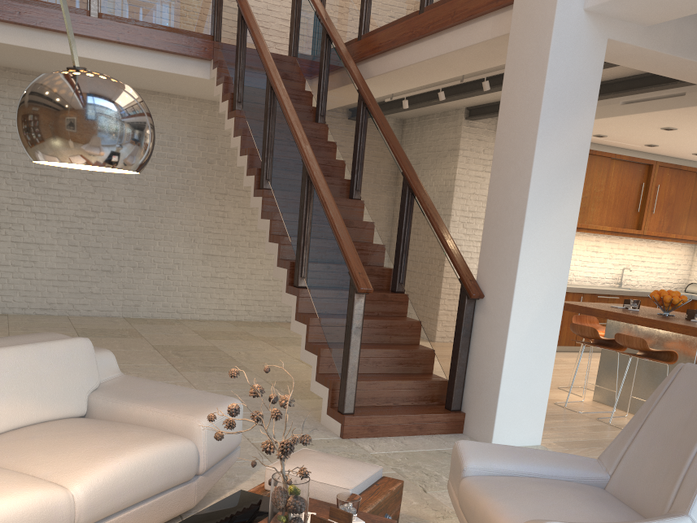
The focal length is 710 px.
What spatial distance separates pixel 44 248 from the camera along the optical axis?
29.4 feet

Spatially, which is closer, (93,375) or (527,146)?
(93,375)

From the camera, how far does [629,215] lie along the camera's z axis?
34.4ft

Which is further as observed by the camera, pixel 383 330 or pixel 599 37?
pixel 383 330

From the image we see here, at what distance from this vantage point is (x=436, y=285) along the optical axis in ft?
18.3

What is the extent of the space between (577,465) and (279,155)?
13.3 ft

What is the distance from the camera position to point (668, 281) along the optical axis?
11.5 metres

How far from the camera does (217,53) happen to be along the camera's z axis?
8.19m

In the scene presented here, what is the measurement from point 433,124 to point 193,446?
7.78 meters

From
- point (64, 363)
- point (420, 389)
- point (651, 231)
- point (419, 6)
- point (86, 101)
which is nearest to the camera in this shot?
point (86, 101)

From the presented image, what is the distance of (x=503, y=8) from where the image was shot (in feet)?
18.4

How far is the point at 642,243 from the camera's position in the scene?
11.2 m

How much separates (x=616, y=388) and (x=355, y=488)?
458cm

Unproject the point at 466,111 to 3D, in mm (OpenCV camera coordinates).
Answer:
(1499, -1860, 9605)

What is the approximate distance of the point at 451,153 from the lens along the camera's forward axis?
9756 mm

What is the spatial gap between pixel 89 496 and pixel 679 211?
1027 centimetres

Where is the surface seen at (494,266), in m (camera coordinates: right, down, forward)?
(1.02, 0.04, 5.04)

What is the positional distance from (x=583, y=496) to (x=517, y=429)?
7.13ft

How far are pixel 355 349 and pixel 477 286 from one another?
40.7 inches

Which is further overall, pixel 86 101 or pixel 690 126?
pixel 690 126

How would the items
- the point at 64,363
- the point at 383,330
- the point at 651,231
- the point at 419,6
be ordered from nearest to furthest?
the point at 64,363 < the point at 383,330 < the point at 419,6 < the point at 651,231

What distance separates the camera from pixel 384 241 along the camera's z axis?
6.39 meters

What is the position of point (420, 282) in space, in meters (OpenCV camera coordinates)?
(0.58, 0.17, 5.79)
